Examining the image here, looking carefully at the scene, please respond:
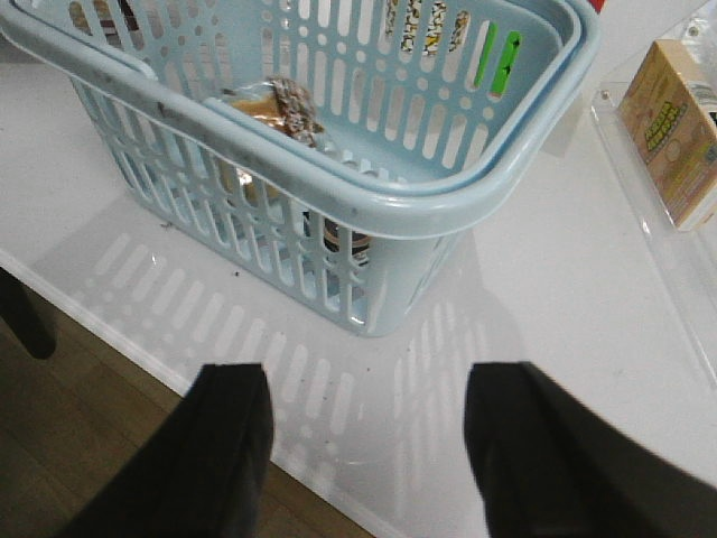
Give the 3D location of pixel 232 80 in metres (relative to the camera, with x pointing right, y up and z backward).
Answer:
(-0.112, 0.160, -0.505)

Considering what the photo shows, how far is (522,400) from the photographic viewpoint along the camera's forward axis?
9.6cm

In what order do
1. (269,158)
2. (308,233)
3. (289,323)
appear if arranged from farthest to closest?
(289,323), (308,233), (269,158)

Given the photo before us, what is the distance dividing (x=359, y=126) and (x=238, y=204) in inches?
7.39

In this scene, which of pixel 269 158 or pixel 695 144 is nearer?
pixel 269 158

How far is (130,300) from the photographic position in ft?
1.318

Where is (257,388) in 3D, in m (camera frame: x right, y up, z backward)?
(-0.018, -0.024, -0.099)

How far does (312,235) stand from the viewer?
31.4 centimetres

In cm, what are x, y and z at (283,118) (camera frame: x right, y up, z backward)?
(-5.7, 11.0, -44.1)

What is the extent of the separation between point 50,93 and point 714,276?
608 mm

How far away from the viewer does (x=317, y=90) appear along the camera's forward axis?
19.36 inches

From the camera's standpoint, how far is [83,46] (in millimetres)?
277

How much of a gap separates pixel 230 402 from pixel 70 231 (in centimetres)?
39.7

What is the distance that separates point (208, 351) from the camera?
383mm

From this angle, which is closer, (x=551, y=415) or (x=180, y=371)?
(x=551, y=415)

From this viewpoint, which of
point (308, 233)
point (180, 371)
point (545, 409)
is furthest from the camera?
point (180, 371)

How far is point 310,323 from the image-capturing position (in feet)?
1.316

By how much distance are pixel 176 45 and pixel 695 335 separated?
17.93 inches

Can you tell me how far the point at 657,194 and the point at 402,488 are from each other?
35.0 cm

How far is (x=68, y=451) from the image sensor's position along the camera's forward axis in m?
1.087

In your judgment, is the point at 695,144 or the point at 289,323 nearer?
the point at 289,323

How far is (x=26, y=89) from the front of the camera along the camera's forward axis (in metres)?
0.527

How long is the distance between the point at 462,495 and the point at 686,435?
161mm
